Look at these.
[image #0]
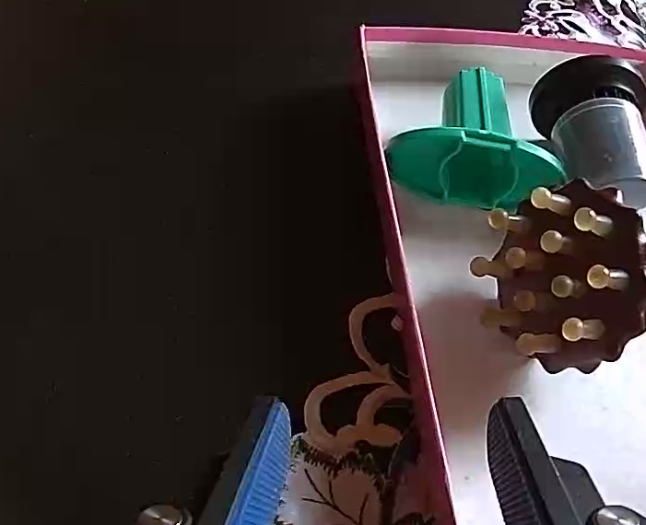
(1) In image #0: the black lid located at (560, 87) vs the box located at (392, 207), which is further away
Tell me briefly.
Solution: Farther: the black lid
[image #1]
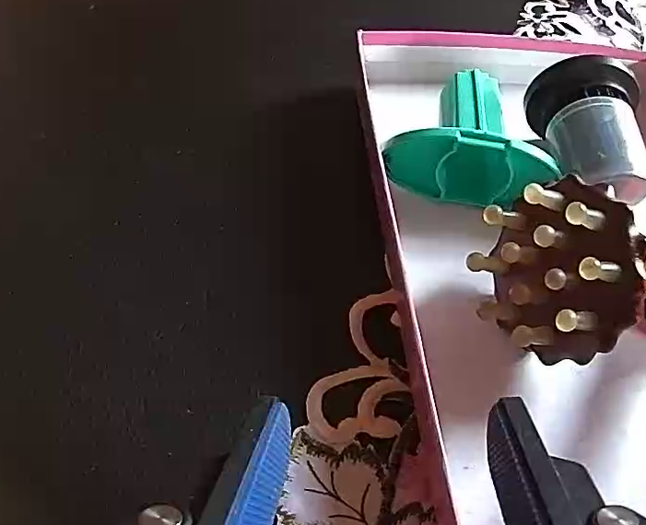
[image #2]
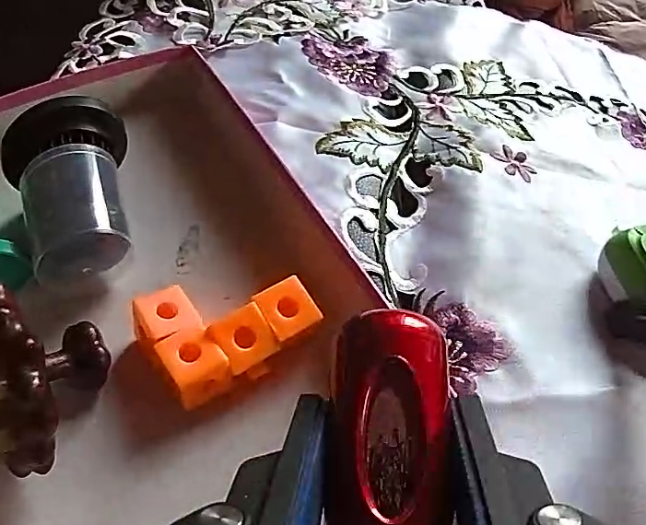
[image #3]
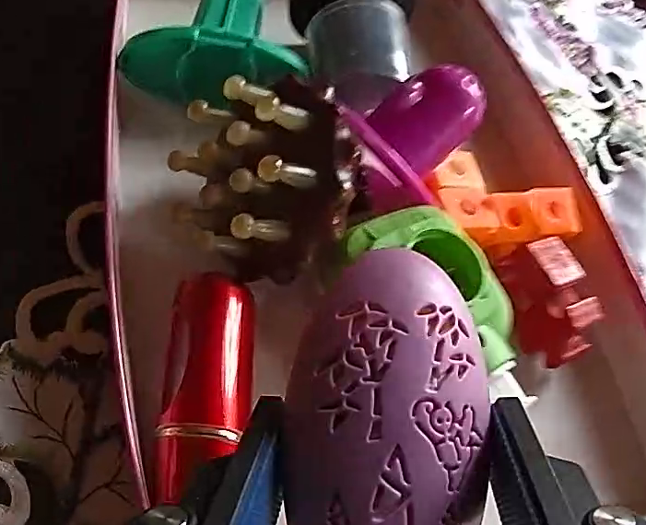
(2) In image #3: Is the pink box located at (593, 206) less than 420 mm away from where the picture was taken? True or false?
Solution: true
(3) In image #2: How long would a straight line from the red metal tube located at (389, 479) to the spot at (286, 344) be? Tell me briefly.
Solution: Estimated: 109 mm.
